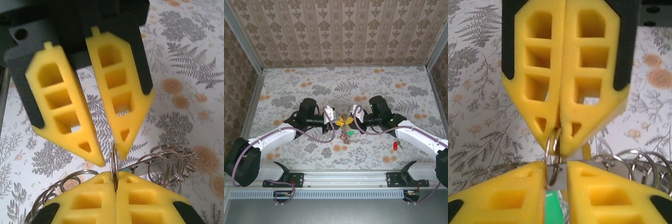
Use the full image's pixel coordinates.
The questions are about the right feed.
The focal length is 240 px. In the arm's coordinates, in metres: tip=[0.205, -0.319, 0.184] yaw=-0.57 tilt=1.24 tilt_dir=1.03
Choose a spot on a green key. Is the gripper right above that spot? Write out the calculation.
Green key: at (555, 207)
Spot straight below the gripper: (556, 172)
Offset right in the image ~ -0.017 m
Offset up in the image ~ 0.040 m, ignoring height (the point only appears below the landing spot because of the viewpoint)
Image right, in the arm's axes = (cos(yaw), sin(yaw)) = (cos(-0.57), sin(-0.57)) = (0.842, -0.540)
Image up, in the arm's axes = (-sin(yaw), cos(yaw)) = (0.540, 0.842)
Move = offset right * image right + offset up * image up = -0.017 * (0.842, -0.540) + 0.040 * (0.540, 0.842) = (0.007, 0.043) m
New position = tip + move = (0.205, -0.319) + (0.007, 0.043) = (0.212, -0.276) m
Distance to move = sqrt(0.007**2 + 0.043**2) = 0.044 m
Lined up (within 0.02 m)? 0.044 >= 0.02, so no
